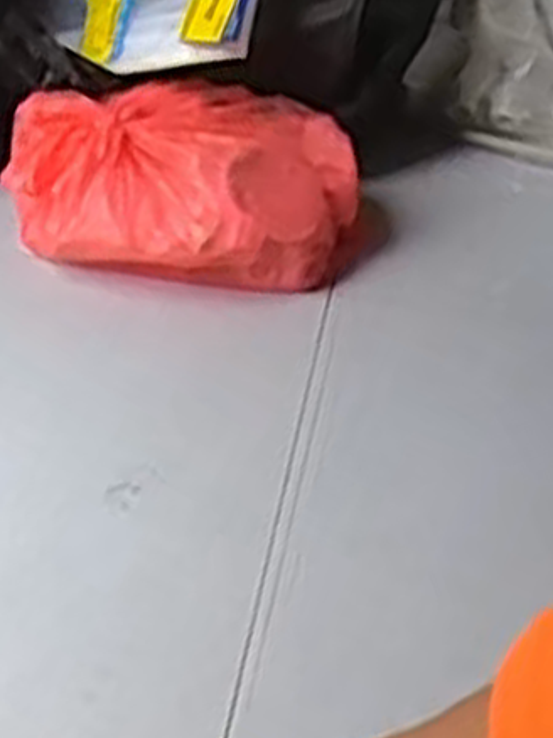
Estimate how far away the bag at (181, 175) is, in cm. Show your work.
Endpoints: (9, 155), (362, 207)
True size ≈ 28.5 cm
Size in the image = √((362 − 9)² + (207 − 155)²) = 357 px
Focal length ≈ 1350 px
Distance = focal length × true size ÷ size in the image = 1350 × 28.5 ÷ 357 = 107.8 cm
